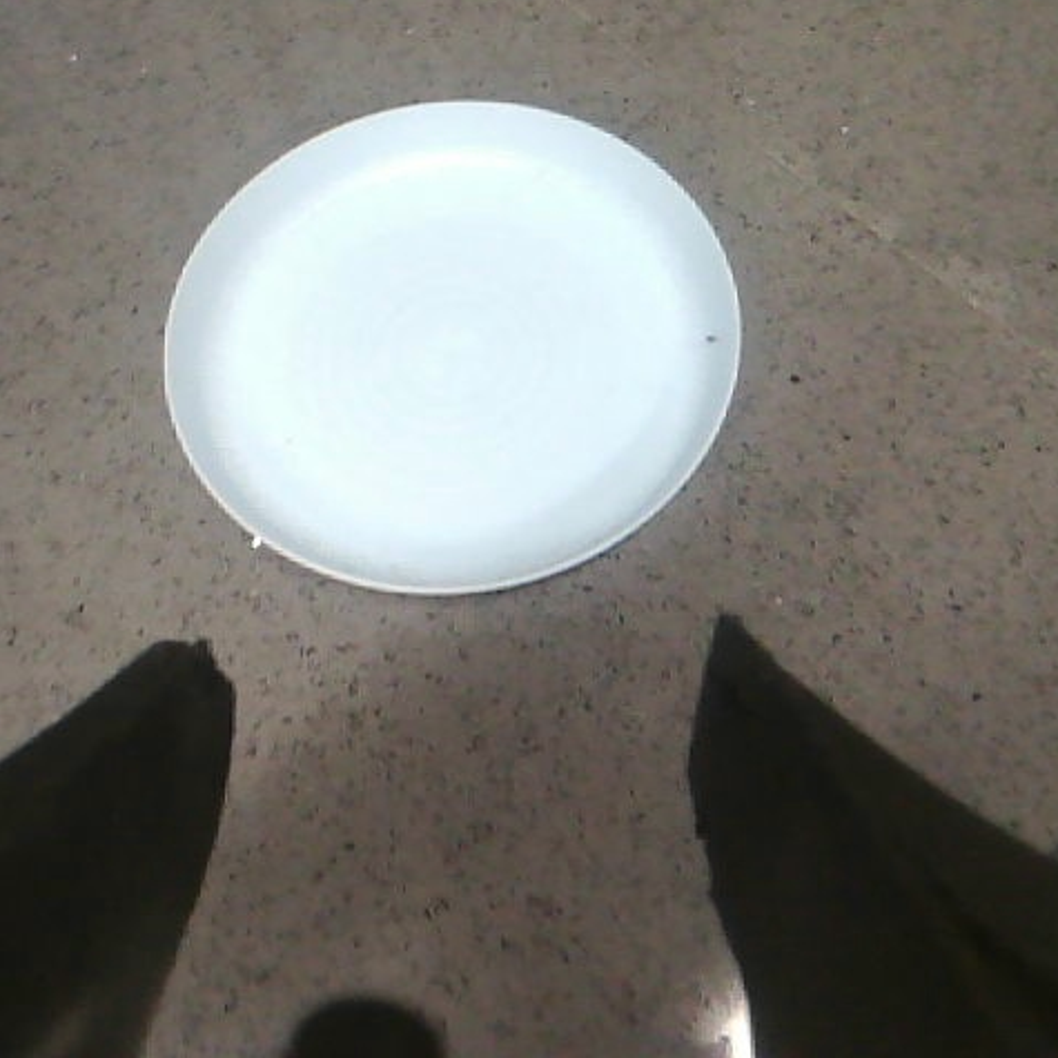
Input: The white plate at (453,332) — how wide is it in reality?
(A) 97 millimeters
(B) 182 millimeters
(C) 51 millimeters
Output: B
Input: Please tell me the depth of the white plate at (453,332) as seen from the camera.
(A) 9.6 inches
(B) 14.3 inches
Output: B
